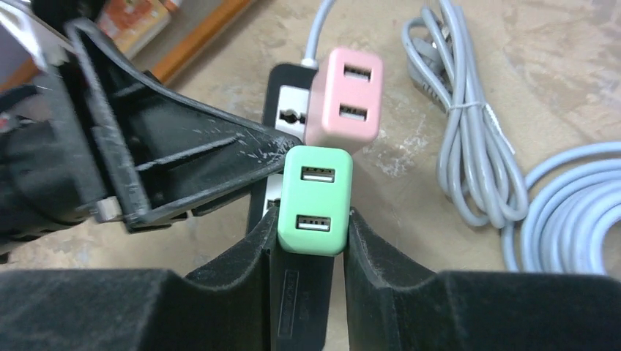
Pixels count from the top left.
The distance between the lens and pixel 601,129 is 214 mm.
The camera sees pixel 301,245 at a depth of 114 mm.
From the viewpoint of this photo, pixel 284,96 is 178 mm away.
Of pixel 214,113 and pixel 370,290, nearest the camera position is pixel 370,290.
